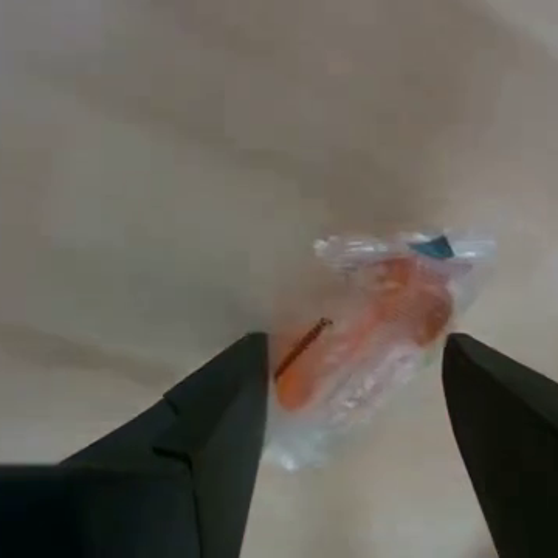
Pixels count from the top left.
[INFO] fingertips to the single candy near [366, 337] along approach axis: 13mm
